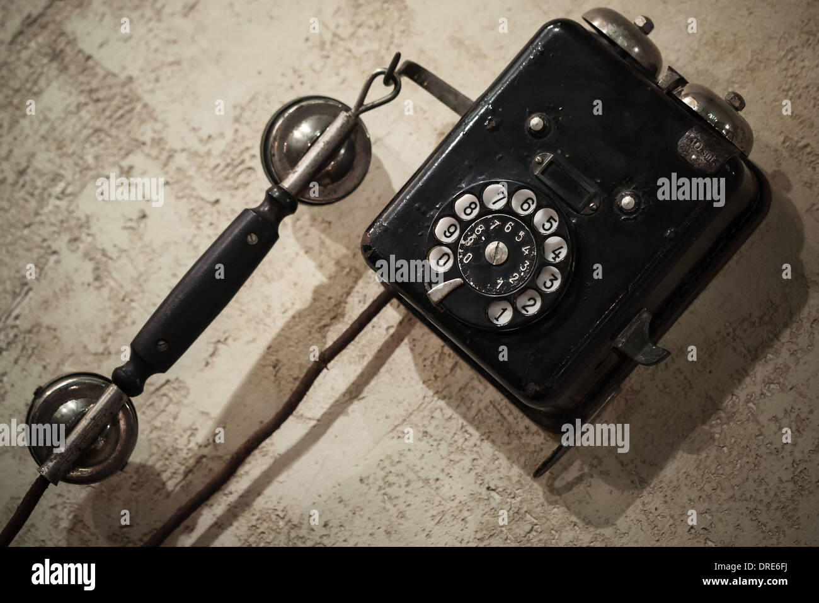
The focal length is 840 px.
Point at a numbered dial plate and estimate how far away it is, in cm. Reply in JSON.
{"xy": [499, 254], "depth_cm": 41.3}
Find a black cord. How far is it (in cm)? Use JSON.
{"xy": [270, 422], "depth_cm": 48.1}
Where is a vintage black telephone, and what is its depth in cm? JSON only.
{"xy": [492, 226], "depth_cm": 41.4}
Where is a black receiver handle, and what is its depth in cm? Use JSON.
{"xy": [203, 291], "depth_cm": 41.6}
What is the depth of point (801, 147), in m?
0.475
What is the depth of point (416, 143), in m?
0.500
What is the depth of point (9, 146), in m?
0.506
